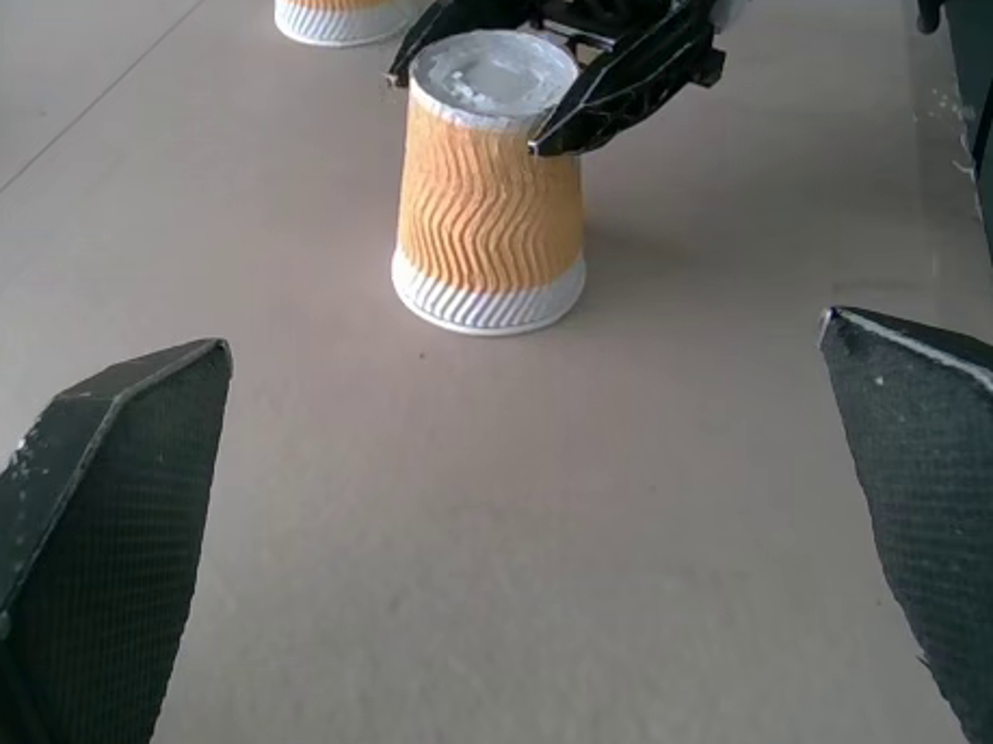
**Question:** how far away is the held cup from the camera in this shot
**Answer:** 10.4 inches.

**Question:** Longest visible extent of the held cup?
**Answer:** 4.0 inches.

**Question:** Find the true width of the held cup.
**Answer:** 2.3 inches.

